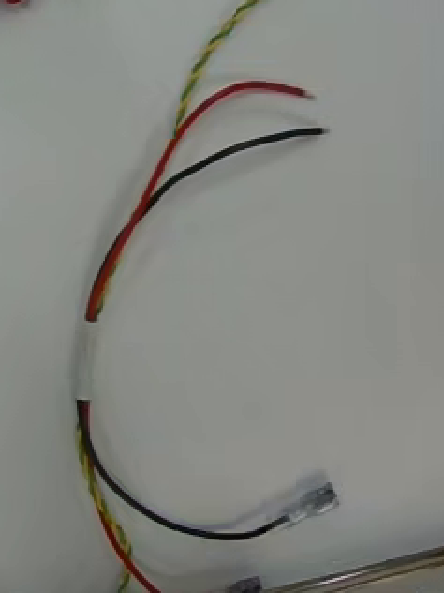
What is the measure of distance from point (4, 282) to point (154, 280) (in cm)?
4.2

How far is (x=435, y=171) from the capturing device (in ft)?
0.706

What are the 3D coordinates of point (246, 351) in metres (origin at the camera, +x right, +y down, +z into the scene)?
(0.007, 0.016, 0.224)

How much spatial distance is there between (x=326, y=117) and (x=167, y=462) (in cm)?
11.4

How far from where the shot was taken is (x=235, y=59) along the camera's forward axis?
20.2cm

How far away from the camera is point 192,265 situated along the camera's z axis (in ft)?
0.709

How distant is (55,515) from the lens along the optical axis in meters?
0.232

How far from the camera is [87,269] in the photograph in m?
0.214

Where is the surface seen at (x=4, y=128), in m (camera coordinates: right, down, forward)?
(-0.059, -0.046, 0.202)

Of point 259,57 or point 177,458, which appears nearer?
point 259,57

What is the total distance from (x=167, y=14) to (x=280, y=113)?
0.041 metres

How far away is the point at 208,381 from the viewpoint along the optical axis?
0.225m

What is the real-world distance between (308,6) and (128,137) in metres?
0.062

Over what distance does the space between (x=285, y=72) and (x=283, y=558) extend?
15.2cm

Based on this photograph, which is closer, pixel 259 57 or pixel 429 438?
pixel 259 57

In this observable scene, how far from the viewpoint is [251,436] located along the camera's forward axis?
0.231 metres

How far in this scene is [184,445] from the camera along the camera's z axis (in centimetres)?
23.0

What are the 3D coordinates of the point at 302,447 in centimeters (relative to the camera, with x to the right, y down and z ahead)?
(2.5, 4.7, 23.3)

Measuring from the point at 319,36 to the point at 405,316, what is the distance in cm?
8.7

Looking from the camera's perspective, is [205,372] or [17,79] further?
[205,372]

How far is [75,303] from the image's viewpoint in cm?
21.6
